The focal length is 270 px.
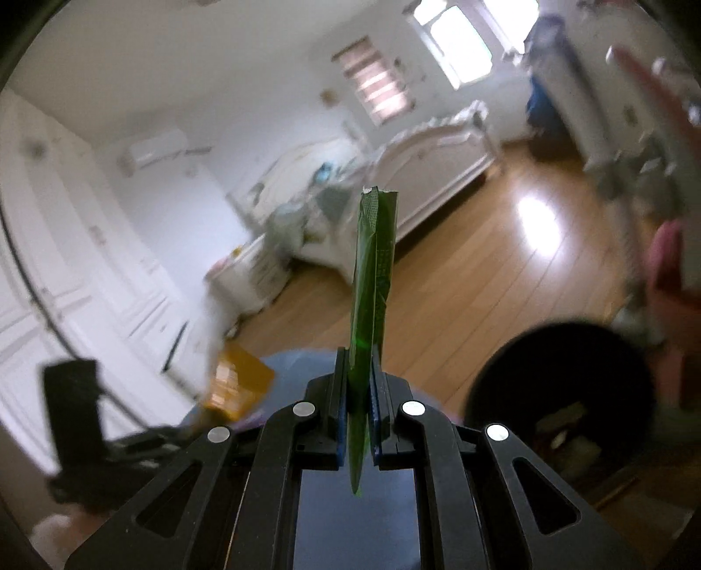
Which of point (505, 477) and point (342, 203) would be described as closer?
point (505, 477)

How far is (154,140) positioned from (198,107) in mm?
869

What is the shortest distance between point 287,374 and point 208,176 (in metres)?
3.355

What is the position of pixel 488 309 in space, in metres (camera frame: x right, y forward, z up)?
(0.569, 1.033, -0.069)

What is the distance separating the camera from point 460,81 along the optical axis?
2.510 m

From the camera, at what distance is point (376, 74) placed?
3.008m

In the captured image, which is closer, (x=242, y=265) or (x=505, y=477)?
(x=505, y=477)

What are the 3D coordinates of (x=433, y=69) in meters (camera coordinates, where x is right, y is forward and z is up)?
(1.091, 2.576, 2.975)

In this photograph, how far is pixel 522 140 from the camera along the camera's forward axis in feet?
7.890

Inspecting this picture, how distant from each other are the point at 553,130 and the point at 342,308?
2309 mm

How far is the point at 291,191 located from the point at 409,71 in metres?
2.450

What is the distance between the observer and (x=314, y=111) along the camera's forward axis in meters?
3.207

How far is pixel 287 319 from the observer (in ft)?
7.091

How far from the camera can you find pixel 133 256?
148.6 cm

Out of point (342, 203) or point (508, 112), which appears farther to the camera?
point (508, 112)

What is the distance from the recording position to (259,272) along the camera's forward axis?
262.4 centimetres

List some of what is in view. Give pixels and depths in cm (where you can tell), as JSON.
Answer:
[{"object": "green wrapper", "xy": [372, 272]}, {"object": "black bin", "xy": [560, 386], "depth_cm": 36.2}]

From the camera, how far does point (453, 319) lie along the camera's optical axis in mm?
1113
